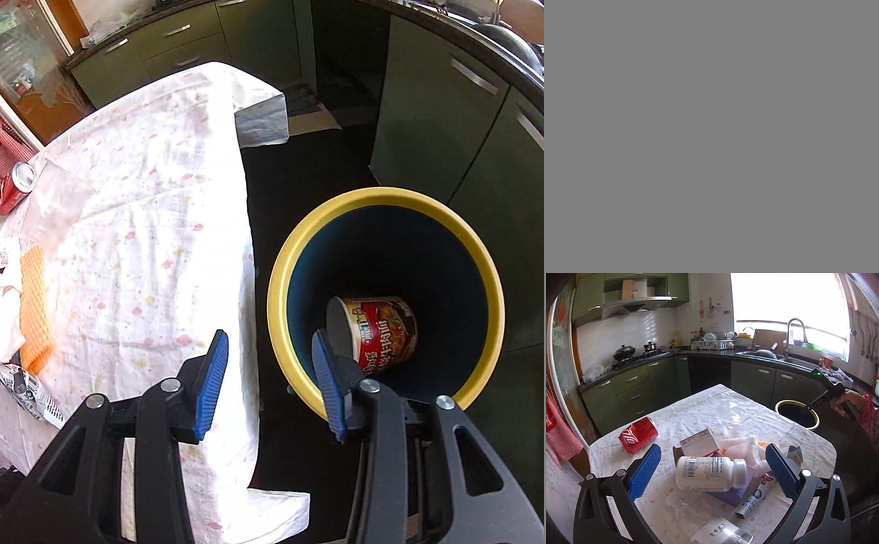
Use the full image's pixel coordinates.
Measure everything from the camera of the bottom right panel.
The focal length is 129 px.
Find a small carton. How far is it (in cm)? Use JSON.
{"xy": [700, 446], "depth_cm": 18.9}
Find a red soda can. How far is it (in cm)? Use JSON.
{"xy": [638, 435], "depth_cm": 30.1}
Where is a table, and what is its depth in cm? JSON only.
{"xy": [692, 406], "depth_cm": 47.8}
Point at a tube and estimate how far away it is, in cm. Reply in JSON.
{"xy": [754, 500], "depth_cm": 16.8}
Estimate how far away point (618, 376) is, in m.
1.105
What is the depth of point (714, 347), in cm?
138.1
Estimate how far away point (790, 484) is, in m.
0.061
